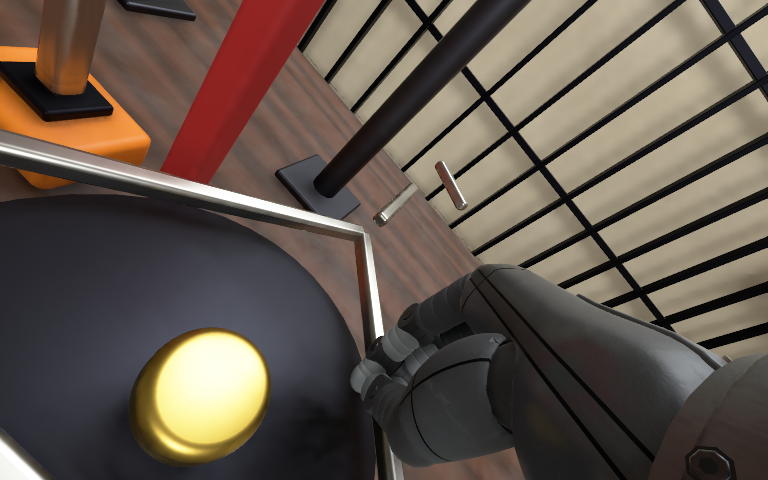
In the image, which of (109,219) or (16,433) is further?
(109,219)

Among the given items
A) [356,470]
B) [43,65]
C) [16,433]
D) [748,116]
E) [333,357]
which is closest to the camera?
[16,433]

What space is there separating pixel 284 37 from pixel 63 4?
0.480ft

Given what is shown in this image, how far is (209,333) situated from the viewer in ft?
0.323

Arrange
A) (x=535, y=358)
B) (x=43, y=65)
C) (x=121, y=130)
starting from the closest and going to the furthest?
(x=535, y=358), (x=43, y=65), (x=121, y=130)

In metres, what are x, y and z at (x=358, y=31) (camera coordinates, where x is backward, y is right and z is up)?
(-1.610, -0.124, 1.016)

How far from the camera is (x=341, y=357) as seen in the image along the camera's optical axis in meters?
0.171

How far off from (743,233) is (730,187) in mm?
224

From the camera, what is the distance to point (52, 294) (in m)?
0.105

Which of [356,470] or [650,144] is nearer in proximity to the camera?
[356,470]

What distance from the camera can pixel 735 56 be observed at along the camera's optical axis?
47.39 inches

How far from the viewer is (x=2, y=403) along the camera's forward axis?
0.282ft

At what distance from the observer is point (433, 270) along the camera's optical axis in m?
0.570

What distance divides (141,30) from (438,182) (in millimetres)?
1517

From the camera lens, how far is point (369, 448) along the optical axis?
15.7 centimetres

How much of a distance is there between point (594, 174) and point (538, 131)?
1.062 ft

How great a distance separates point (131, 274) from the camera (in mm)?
123

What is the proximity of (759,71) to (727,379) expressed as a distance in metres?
1.742

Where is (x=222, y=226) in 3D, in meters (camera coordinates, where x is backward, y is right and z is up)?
(-0.164, -0.080, 0.007)

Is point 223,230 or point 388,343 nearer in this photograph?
point 388,343

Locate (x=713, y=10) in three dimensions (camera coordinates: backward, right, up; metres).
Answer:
(-1.100, 1.097, 0.764)

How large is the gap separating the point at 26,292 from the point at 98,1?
19.8cm

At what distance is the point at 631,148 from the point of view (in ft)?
4.687
